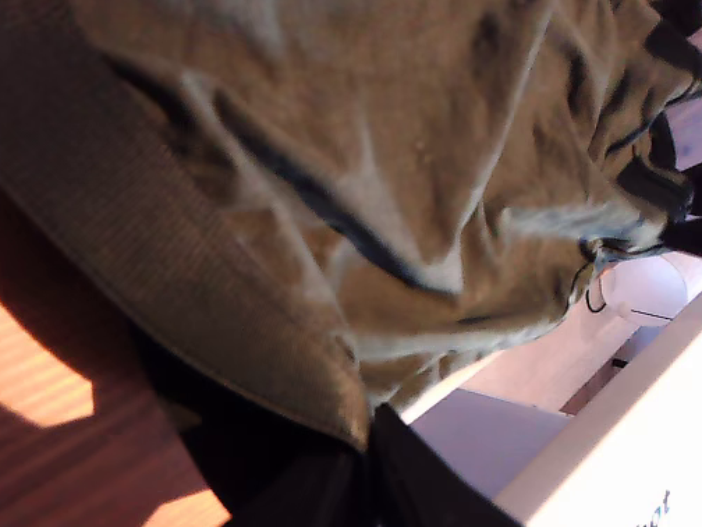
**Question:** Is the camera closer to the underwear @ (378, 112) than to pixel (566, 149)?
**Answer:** Yep

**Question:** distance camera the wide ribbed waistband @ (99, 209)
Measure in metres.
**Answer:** 0.110 m

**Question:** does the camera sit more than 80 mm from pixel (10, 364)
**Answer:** Yep

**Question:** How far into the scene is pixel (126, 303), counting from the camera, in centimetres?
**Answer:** 11.4 cm

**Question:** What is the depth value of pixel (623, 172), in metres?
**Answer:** 0.264 m

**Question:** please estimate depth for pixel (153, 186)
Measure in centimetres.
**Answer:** 11.5 cm

